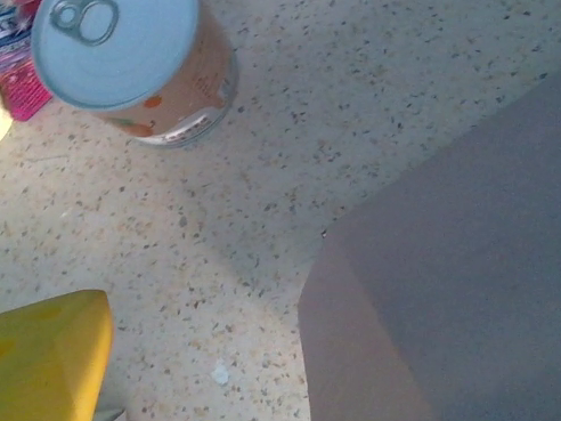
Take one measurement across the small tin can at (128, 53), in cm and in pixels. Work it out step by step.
True span ≈ 7.0 cm
Endpoints: (57, 96), (205, 8)
Span in the image = √((205 - 57)² + (96 - 8)²) = 172 px
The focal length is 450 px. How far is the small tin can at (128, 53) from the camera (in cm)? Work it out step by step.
Distance from the camera = focal length · true span / span in the image = 450 · 7.0 / 172 = 18.3 cm
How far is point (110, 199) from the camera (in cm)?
23.2
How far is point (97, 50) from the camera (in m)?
0.18
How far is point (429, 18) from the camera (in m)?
0.21
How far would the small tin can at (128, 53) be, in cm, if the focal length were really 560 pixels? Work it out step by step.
Distance from the camera = focal length · true span / span in the image = 560 · 7.0 / 172 = 22.8 cm
